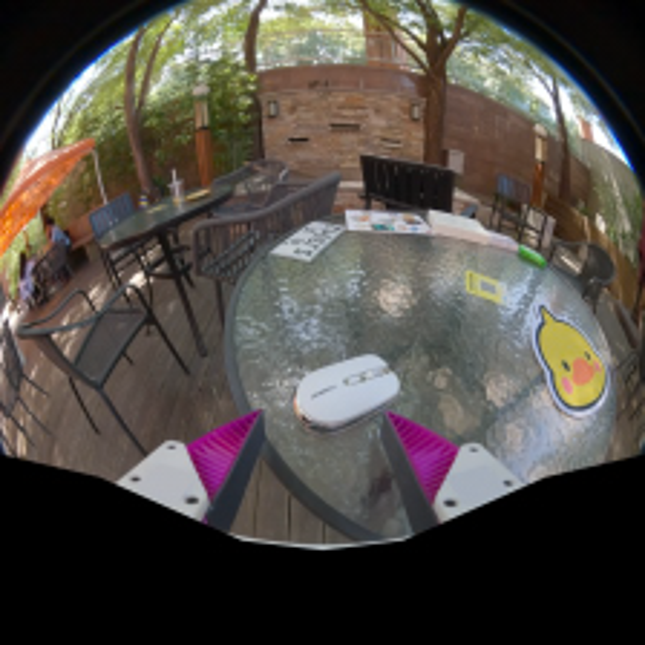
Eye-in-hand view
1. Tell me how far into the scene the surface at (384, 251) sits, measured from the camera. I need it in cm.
46 centimetres.
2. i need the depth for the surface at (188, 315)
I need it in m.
1.19 metres.
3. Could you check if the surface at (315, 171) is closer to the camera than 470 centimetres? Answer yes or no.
Yes.
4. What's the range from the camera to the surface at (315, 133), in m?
3.15 metres.
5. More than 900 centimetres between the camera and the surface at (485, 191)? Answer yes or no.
No.
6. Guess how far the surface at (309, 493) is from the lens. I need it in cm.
16 centimetres.
